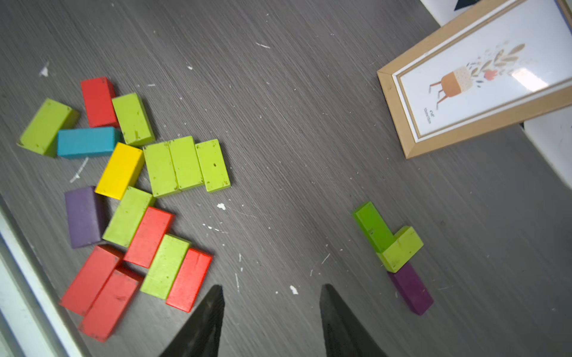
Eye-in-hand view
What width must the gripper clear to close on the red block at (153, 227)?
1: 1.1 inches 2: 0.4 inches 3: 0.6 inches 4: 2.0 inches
1

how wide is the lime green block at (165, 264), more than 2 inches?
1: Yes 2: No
2

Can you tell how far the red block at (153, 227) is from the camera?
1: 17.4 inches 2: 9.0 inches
2

